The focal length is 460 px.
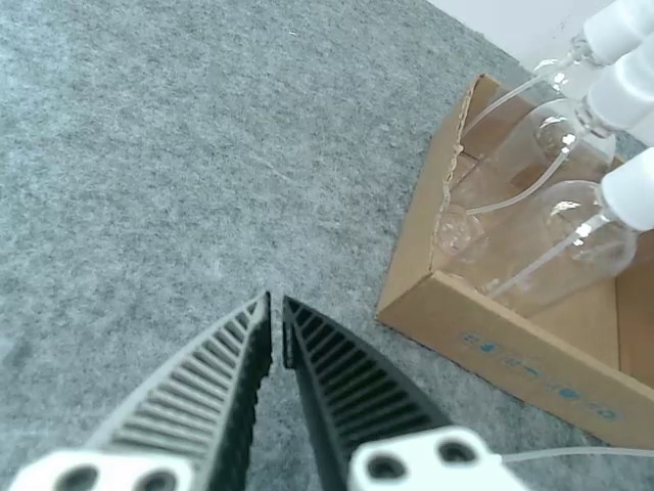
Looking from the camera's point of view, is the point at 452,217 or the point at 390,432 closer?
the point at 390,432

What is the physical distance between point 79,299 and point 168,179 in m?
0.063

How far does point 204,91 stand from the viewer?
0.765ft

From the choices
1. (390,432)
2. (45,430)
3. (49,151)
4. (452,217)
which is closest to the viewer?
(390,432)

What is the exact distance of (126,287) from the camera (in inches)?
7.07

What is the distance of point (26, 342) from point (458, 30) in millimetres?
320

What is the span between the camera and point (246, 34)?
0.854 feet

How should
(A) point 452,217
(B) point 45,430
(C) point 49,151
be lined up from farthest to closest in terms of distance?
(A) point 452,217, (C) point 49,151, (B) point 45,430

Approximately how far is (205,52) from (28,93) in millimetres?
87

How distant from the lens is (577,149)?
0.193 metres

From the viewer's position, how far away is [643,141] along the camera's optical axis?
0.426 m

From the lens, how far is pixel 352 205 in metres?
0.229

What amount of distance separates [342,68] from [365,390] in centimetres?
22.3

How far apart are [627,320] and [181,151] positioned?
25.8 centimetres

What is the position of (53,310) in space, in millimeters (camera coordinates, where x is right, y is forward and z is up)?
(-99, 169, -22)

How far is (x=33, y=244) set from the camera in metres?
0.177

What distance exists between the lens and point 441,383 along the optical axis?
0.659 ft

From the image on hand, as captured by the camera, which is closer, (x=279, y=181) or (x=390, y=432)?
(x=390, y=432)

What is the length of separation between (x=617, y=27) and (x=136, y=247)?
21.8 cm

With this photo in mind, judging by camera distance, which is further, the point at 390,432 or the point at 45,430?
the point at 45,430

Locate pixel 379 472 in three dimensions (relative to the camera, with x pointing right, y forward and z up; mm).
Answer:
(9, 72, -35)

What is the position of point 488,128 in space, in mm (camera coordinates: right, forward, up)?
(93, 262, 68)

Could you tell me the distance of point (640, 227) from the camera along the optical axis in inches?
5.96
